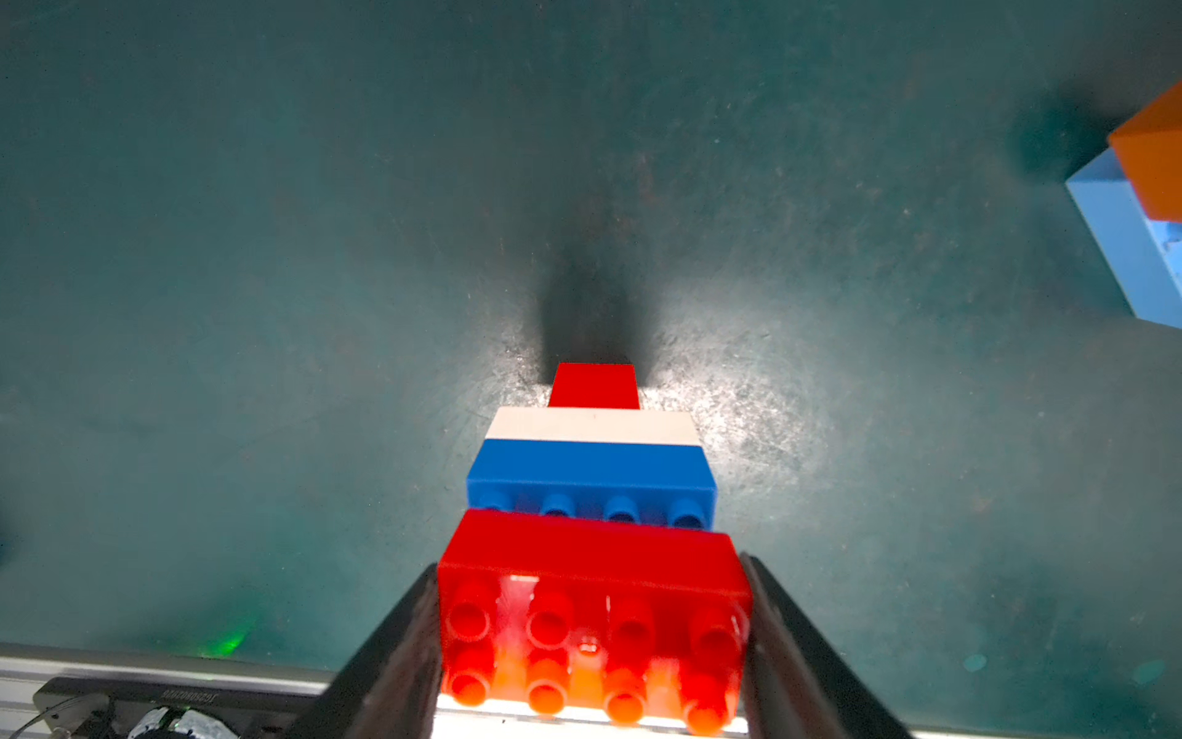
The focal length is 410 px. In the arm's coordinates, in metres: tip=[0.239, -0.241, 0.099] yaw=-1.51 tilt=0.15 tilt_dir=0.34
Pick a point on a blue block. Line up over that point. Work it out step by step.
Blue block: pixel (642, 483)
Going straight down, the gripper lands at: (587, 594)
Offset right in the image ≈ 0.013 m
Offset up in the image ≈ 0.019 m
Image right, in the arm's axes = (cos(yaw), sin(yaw)) = (cos(-1.51), sin(-1.51)) = (0.061, -0.998)
Image up, in the arm's axes = (-sin(yaw), cos(yaw)) = (0.998, 0.061)
Move = offset right · image right + offset up · image up = 0.013 · (0.061, -0.998) + 0.019 · (0.998, 0.061) = (0.020, -0.012) m
Goal = tip + move = (0.239, -0.241) + (0.020, -0.012) = (0.259, -0.253) m
Distance to move = √(0.020² + (-0.012)²) = 0.023 m
Already lined up (within 0.02 m)? 0.023 ≥ 0.02, so no
